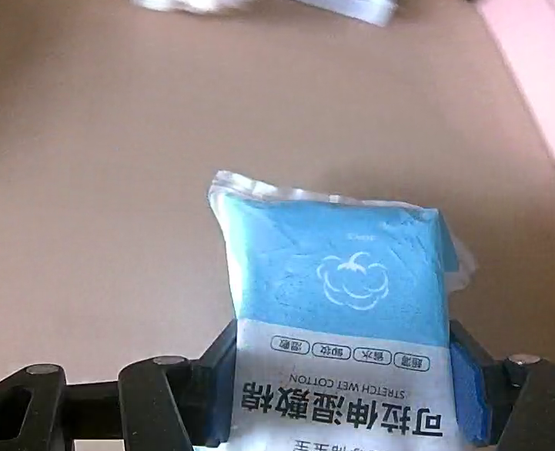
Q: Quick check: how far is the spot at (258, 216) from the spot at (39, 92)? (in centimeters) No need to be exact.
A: 13
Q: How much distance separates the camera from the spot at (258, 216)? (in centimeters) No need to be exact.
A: 15
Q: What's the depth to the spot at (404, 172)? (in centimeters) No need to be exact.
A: 26
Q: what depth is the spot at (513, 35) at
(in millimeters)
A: 336
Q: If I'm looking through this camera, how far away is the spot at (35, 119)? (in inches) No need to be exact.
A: 8
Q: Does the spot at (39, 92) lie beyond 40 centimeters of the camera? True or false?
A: false
